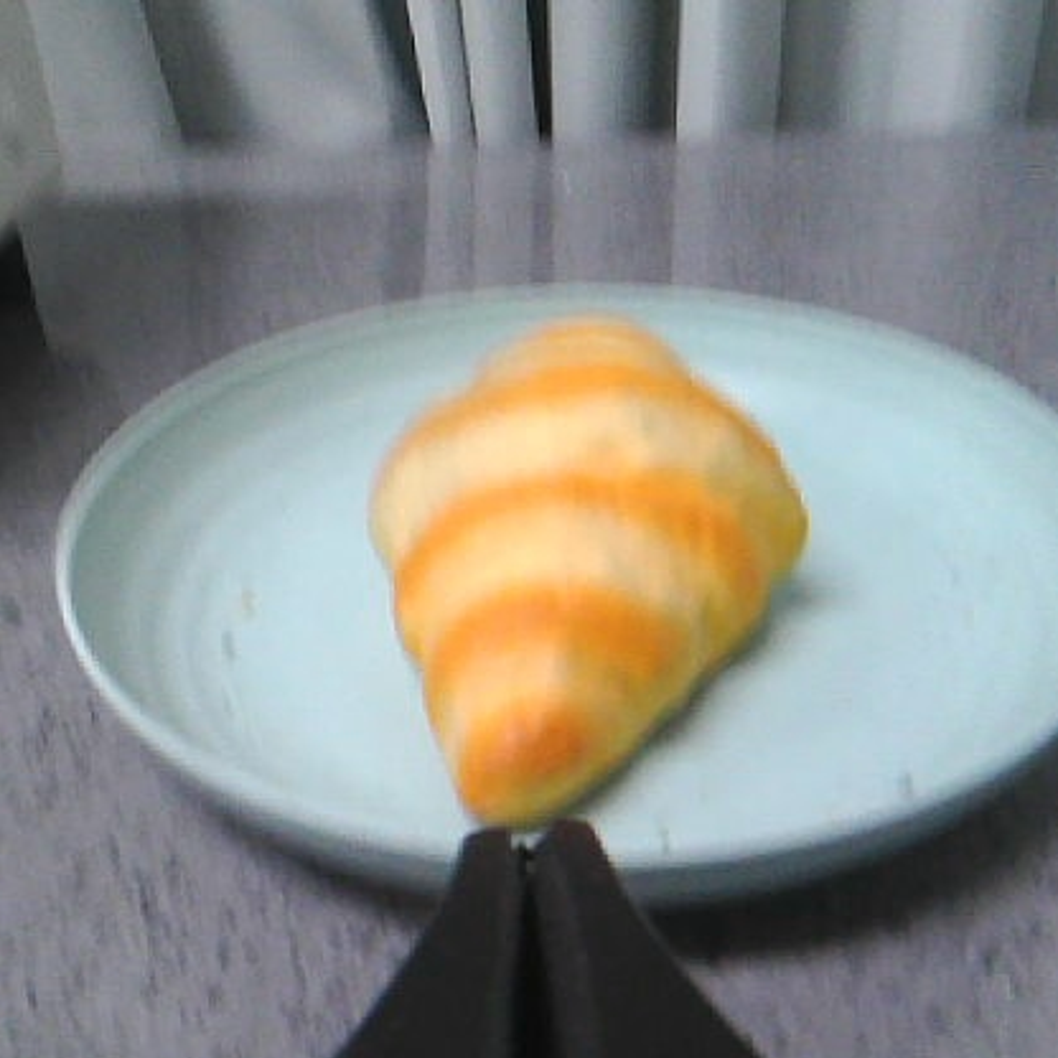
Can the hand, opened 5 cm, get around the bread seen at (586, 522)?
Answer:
no
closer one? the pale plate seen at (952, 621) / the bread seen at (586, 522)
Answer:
the bread
